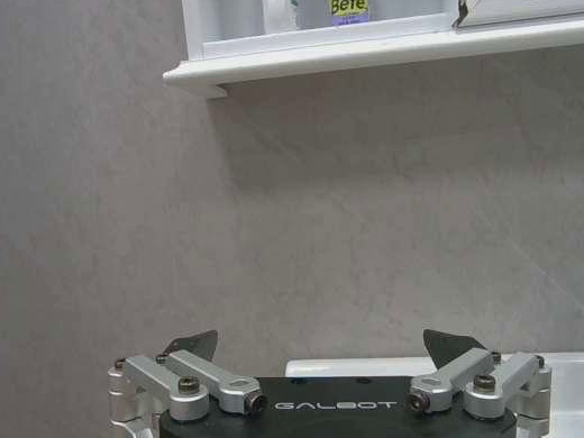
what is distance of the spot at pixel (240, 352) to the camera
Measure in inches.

~24.6 inches

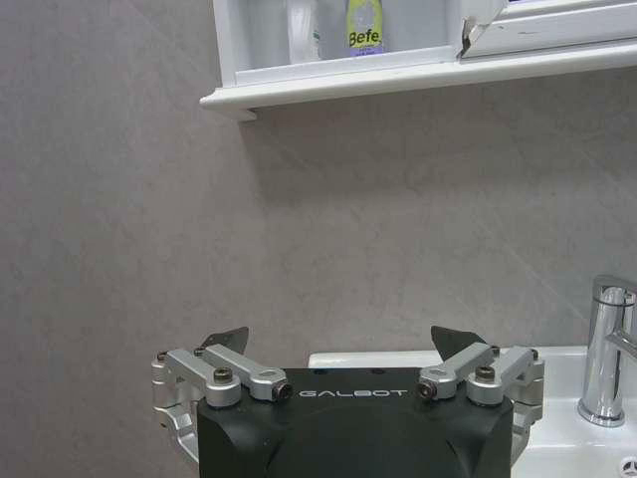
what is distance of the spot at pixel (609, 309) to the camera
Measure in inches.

~18.2 inches

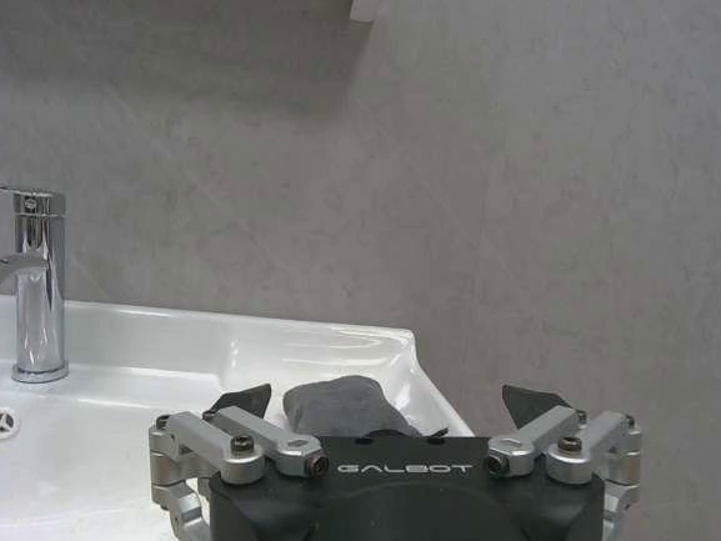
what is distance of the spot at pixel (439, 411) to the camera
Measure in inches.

~16.8 inches

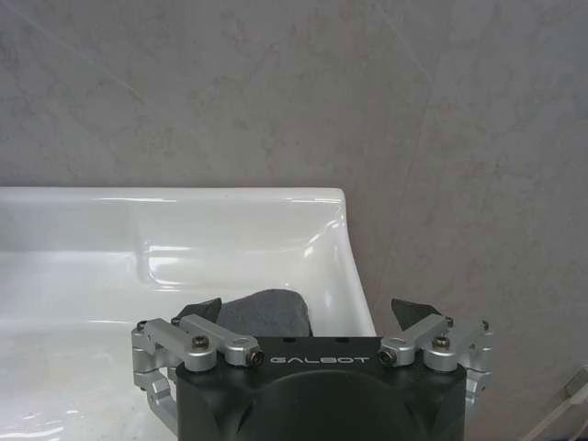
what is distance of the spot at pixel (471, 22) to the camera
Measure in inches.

~12.1 inches

